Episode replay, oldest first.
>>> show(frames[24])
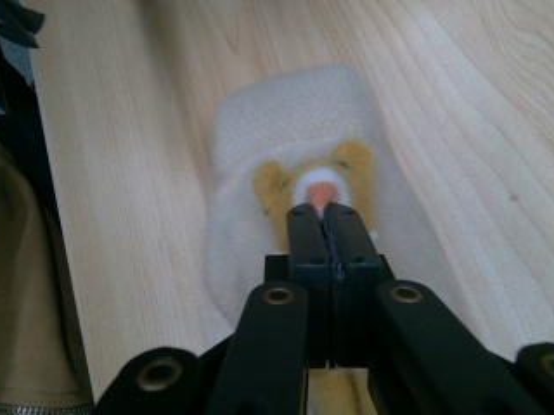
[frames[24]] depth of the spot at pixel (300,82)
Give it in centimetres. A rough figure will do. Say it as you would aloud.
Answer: Twenty centimetres.
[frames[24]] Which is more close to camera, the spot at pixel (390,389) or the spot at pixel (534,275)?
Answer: The spot at pixel (390,389).
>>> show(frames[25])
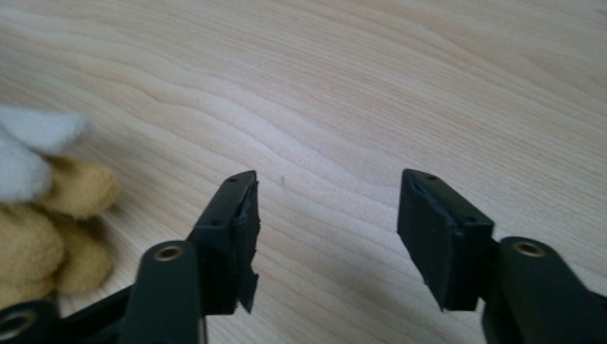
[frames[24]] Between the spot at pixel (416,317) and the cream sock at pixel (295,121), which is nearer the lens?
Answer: The spot at pixel (416,317).
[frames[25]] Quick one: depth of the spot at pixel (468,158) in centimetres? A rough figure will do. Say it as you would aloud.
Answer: Fifteen centimetres.
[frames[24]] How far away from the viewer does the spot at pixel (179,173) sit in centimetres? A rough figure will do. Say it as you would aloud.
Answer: Twenty-one centimetres.
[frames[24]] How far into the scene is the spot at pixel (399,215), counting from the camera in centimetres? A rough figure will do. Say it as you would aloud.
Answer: Eighteen centimetres.
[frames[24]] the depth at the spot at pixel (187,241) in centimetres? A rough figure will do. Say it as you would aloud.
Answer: Twenty centimetres.
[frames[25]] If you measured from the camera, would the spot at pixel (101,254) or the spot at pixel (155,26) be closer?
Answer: The spot at pixel (101,254).
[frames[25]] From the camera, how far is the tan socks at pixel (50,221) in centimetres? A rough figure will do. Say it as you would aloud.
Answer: Thirteen centimetres.
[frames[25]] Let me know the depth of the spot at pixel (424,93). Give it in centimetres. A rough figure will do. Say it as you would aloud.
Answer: Seventeen centimetres.
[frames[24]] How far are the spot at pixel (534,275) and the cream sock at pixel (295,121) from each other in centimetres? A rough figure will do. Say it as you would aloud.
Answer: Fourteen centimetres.
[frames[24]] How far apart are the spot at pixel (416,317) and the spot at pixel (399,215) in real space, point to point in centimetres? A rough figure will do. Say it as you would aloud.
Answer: Twelve centimetres.
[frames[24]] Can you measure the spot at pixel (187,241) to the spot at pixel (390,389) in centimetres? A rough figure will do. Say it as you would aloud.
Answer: Fifteen centimetres.
